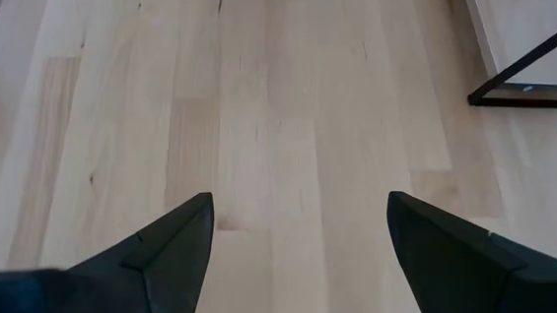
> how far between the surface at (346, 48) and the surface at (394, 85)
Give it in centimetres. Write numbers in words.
Seven centimetres
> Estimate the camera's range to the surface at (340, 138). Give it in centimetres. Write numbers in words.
Thirty-two centimetres
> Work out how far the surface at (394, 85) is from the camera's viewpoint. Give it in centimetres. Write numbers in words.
Thirty-six centimetres
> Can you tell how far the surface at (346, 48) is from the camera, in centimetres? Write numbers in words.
Thirty-six centimetres
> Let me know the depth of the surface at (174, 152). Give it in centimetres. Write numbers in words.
Thirty centimetres
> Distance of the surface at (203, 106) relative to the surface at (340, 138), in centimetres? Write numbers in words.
Fourteen centimetres
